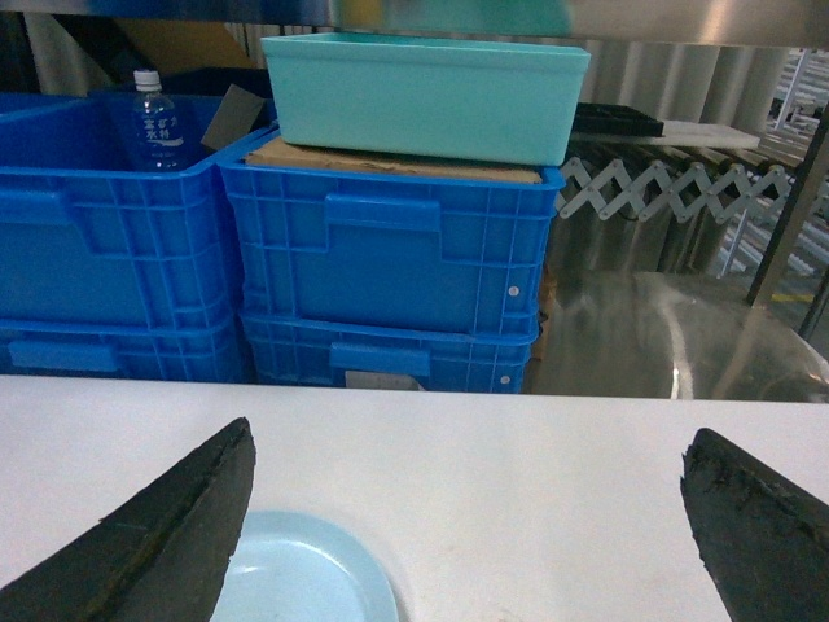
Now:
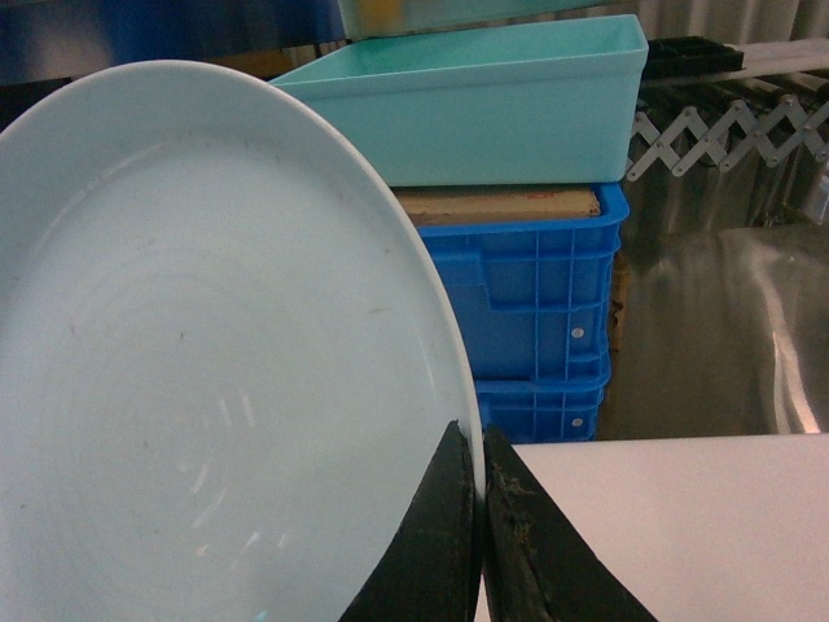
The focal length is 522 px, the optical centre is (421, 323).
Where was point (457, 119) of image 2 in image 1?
[429, 94]
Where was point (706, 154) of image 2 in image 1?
[628, 204]
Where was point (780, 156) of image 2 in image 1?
[688, 213]
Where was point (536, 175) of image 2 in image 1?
[491, 153]
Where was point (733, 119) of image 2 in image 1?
[652, 177]
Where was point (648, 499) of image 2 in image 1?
[562, 437]
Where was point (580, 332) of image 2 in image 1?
[516, 290]
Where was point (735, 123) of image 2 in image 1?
[653, 180]
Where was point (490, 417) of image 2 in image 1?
[429, 367]
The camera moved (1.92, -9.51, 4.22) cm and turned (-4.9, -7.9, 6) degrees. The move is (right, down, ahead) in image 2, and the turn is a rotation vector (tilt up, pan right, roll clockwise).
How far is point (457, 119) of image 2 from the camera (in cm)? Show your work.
Match in image 1: (429, 94)
Lens distortion: small
Without the rotation = (429, 94) rotated by (4.9, 7.9, -6) degrees = (476, 33)
Parallax in y = 33 - 119 = -86 px
Pixels from centre = 33 - 323 = -290 px
Depth = (focal length * move down - pixels from centre * move ahead) / parallax = (522 * (-9.51) - (-290) * 4.22) / (-86) = (-4964.22 - (-1223.8)) / (-86) = -3740.42 / (-86) = 43.5 cm
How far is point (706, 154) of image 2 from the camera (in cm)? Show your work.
Match in image 1: (628, 204)
Lens distortion: small
Without the rotation = (628, 204) rotated by (4.9, 7.9, -6) degrees = (706, 119)
Parallax in y = 119 - 154 = -35 px
Pixels from centre = 119 - 323 = -204 px
Depth = (focal length * move down - pixels from centre * move ahead) / parallax = (522 * (-9.51) - (-204) * 4.22) / (-35) = (-4964.22 - (-860.88)) / (-35) = -4103.34 / (-35) = 117.2 cm
